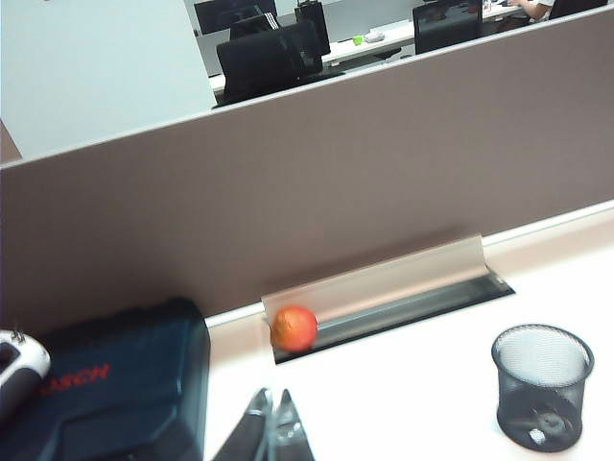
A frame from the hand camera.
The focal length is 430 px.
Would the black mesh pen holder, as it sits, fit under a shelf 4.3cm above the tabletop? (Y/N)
N
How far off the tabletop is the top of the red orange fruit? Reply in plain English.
It reaches 5.1cm.
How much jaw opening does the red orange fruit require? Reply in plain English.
6.8cm wide.
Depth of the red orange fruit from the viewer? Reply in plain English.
Roughly 63.0cm.
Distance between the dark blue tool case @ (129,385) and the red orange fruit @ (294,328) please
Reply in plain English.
About 22.3cm.
